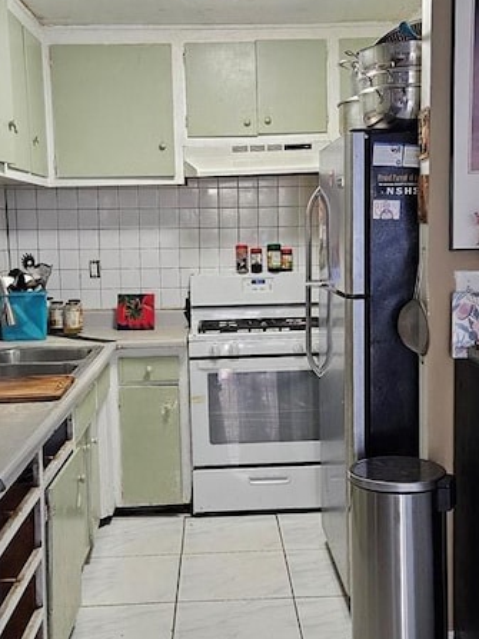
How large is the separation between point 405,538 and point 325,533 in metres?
1.21

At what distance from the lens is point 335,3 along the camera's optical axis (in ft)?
11.5

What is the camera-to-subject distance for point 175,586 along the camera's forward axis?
3.09 metres

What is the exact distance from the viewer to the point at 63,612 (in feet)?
8.18

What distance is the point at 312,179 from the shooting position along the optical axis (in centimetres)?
427

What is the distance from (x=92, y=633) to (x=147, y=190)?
2.33 m

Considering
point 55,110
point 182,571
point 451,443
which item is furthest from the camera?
point 55,110

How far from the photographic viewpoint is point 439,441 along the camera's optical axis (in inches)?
101

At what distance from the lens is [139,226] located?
4.26 metres

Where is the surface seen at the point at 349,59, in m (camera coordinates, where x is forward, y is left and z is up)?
(2.95, -0.41, 0.97)

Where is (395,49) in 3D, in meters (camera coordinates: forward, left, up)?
(2.56, -0.51, 0.88)

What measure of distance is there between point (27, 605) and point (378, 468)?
43.8 inches

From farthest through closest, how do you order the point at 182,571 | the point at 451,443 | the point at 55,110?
the point at 55,110 > the point at 182,571 > the point at 451,443

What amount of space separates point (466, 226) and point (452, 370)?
459 mm

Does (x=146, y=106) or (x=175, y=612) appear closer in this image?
(x=175, y=612)

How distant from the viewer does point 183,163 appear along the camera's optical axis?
12.8ft

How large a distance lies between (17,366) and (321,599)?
1.54 metres

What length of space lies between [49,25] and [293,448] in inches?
91.8

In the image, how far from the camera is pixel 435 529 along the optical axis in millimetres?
2349

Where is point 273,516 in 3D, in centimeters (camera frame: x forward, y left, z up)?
(383, -17, -95)

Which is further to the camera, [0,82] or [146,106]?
[146,106]

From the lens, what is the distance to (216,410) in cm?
373

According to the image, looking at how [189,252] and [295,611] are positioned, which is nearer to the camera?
[295,611]
